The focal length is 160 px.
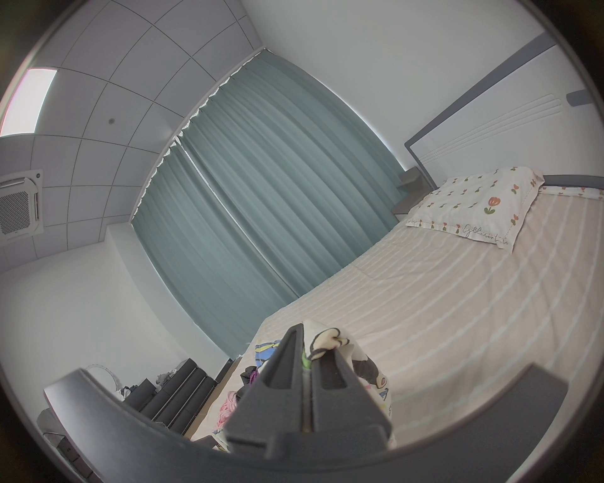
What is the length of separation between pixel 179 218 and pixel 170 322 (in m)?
1.468

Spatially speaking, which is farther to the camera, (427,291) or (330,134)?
(330,134)

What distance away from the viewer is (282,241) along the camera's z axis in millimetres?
1617

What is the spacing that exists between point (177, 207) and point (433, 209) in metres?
2.538

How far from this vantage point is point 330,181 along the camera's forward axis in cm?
145.2

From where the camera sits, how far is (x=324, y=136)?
1.376 metres

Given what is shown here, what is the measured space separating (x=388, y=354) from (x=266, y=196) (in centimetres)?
153.3

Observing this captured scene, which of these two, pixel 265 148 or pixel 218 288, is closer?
pixel 265 148

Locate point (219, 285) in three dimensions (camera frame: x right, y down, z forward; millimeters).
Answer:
(-1033, 551, 1854)

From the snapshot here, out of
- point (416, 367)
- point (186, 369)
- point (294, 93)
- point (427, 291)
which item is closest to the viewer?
point (416, 367)

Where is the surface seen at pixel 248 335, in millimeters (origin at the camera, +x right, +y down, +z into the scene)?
(-726, 1270, 1952)

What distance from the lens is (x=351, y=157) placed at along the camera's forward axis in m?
1.393

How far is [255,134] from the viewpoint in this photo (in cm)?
145.1

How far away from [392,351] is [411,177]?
139.1 centimetres

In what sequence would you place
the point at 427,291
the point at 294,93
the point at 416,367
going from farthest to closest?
the point at 294,93 > the point at 427,291 > the point at 416,367

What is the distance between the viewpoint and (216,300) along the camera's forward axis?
1909 millimetres

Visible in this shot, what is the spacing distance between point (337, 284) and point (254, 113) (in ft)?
5.998

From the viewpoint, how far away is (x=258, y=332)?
1.336 m

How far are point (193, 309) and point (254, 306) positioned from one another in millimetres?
1072

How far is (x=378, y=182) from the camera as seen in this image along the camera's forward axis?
1430mm

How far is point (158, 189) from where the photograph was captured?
176.6cm

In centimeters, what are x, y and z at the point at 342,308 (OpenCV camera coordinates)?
(20.9, 34.6, 79.2)

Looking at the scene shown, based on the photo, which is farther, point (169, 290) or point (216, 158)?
point (169, 290)
